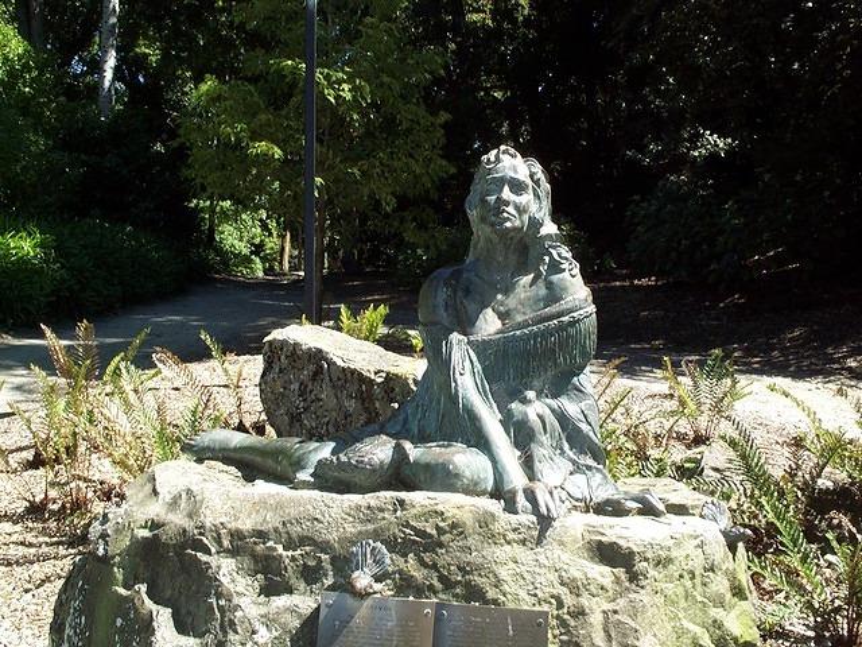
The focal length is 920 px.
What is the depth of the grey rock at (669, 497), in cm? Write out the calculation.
Endpoints: (624, 479), (699, 516)
Physical size ≈ 35.5 cm
Size in pixels = √((699 − 624)² + (516 − 479)²) = 84 px
Distance from the camera = focal length × physical size / size in pixels = 920 × 35.5 / 84 = 388.8 cm
